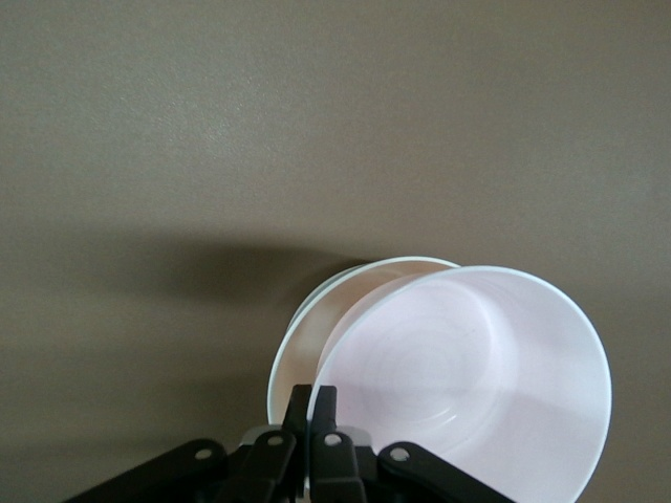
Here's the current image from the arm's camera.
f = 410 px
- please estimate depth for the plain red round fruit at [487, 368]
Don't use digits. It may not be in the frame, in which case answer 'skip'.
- skip
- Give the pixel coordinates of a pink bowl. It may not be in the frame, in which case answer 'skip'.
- [472, 367]
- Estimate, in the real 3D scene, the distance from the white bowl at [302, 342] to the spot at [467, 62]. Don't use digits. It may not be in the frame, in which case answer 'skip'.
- Seventeen centimetres
